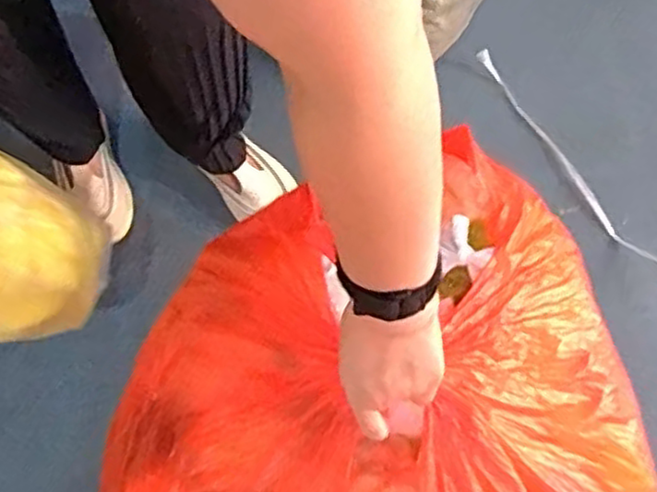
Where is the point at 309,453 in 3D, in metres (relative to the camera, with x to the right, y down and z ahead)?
(-0.018, 0.171, 0.607)

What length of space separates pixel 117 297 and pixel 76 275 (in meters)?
0.30

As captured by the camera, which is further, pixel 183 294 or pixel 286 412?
pixel 183 294

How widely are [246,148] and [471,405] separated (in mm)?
583

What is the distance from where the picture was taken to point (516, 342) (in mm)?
613

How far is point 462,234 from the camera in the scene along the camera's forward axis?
638mm

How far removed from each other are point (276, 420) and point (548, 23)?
839 mm

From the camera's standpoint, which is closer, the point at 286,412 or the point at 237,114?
the point at 286,412

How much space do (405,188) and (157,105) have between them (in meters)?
0.70

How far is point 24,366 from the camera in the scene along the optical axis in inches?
50.96

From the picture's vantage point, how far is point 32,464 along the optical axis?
1.23m

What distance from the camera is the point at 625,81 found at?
3.701ft

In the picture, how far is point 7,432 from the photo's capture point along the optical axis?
1.24m

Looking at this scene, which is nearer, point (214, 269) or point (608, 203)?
point (214, 269)

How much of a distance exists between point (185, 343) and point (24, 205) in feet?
0.82

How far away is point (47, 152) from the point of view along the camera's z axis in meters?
1.04

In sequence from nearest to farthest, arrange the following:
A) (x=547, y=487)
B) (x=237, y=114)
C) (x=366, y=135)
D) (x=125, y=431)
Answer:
(x=366, y=135)
(x=547, y=487)
(x=125, y=431)
(x=237, y=114)

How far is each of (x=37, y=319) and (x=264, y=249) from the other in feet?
0.95

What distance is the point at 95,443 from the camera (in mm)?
1285

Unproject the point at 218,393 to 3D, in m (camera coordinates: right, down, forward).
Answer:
(-0.102, 0.131, 0.645)

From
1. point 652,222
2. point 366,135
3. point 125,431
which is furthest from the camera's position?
point 652,222

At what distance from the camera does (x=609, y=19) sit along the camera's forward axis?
1.14 metres

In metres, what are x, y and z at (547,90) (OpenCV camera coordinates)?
(0.353, -0.256, 1.139)
